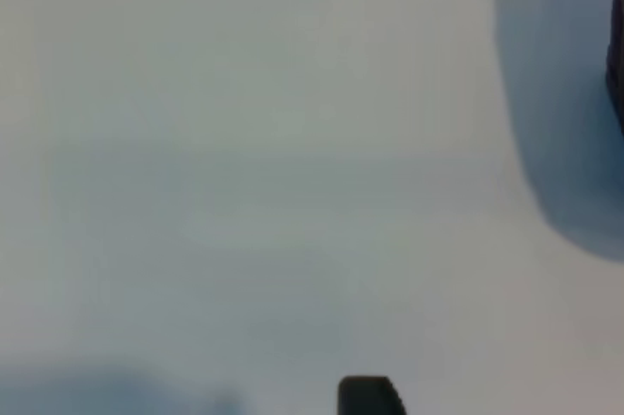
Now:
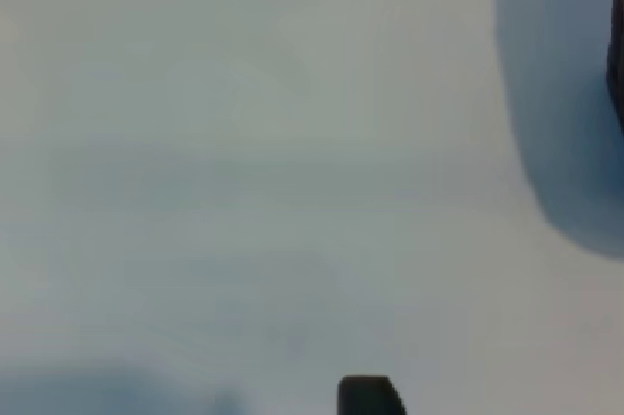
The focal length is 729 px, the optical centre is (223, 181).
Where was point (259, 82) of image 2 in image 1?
[258, 83]
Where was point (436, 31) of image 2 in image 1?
[436, 33]
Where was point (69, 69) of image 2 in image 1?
[69, 70]
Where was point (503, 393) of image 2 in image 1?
[503, 394]
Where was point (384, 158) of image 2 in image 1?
[384, 159]
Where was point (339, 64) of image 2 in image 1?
[339, 65]
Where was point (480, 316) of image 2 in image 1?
[480, 317]
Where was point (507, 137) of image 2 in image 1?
[507, 138]
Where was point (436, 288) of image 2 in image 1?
[436, 289]
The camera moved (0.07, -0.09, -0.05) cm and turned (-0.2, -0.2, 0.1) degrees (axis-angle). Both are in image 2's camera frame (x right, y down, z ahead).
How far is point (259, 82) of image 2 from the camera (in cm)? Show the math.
Same point in image 1: (258, 83)
Lens distortion: small
With the camera's turn undone = (258, 83) rotated by (0.2, 0.2, -0.1) degrees = (260, 80)
Disparity in y = 80 - 82 = -2 px, too small to triangulate
Estimated depth ≈ 36.3 cm
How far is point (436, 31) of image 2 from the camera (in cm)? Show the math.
Same point in image 1: (436, 33)
Lens distortion: small
With the camera's turn undone = (436, 33) rotated by (0.2, 0.2, -0.1) degrees = (439, 30)
Disparity in x = 439 - 436 = 3 px, too small to triangulate
Estimated depth ≈ 38.4 cm
